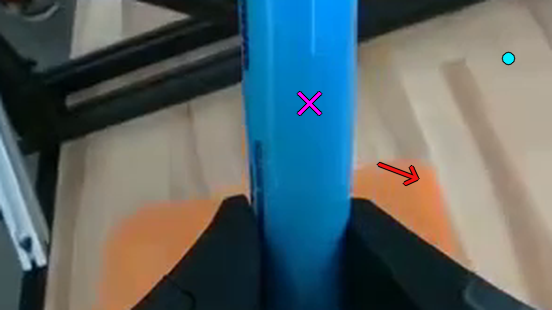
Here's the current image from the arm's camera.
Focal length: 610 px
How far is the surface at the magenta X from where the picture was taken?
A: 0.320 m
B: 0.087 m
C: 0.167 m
B
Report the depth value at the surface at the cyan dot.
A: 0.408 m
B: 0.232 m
A
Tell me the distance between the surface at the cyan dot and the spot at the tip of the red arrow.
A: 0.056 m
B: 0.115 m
B
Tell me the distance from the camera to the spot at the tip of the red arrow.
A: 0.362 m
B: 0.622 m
A
